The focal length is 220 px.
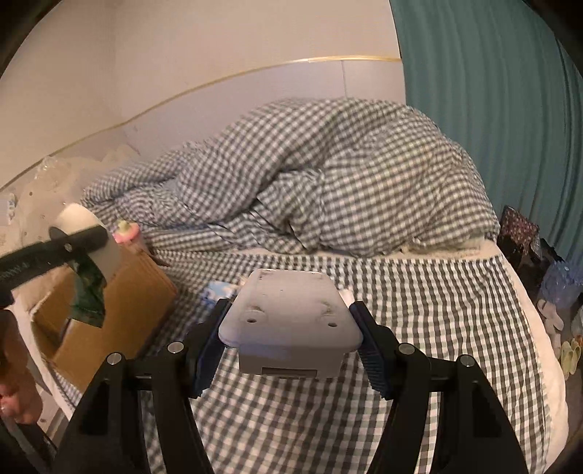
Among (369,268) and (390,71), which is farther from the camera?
(390,71)

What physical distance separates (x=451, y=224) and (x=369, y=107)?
0.314 m

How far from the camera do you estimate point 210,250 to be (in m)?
0.581

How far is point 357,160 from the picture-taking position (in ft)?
1.398

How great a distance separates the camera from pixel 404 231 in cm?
41.0

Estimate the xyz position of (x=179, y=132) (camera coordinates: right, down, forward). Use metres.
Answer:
(-0.803, -0.800, 1.316)

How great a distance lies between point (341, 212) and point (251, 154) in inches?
8.52

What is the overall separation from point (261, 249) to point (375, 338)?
19.29 inches

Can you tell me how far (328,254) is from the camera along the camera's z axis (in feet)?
1.630

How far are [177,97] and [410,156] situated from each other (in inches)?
60.70

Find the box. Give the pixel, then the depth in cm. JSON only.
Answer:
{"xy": [109, 321], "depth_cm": 24.5}

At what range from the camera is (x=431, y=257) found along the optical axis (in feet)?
1.386

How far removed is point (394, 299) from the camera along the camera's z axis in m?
0.359

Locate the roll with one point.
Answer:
[78,219]

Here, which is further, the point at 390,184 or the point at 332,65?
the point at 332,65

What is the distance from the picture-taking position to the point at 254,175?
448 millimetres

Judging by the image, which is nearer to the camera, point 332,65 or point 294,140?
point 294,140

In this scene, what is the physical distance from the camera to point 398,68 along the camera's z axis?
0.825 m

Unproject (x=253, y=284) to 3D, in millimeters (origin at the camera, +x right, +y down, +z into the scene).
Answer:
(-23, 23, 128)
